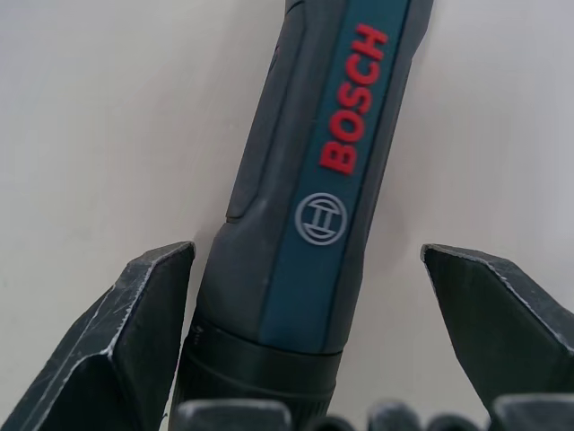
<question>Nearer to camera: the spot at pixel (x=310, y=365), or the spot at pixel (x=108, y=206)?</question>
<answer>The spot at pixel (x=310, y=365)</answer>
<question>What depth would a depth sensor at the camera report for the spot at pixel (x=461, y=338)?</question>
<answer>8.4 centimetres</answer>
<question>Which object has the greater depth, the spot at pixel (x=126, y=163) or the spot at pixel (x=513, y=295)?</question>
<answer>The spot at pixel (x=126, y=163)</answer>
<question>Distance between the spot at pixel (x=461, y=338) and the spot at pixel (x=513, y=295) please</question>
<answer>2.3 centimetres</answer>
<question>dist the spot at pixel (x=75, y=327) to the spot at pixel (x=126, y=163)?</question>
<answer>5.7 centimetres</answer>
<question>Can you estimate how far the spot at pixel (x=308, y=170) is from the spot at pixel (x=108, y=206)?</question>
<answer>6.5 centimetres</answer>
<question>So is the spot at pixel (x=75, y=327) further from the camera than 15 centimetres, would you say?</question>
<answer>Nope</answer>
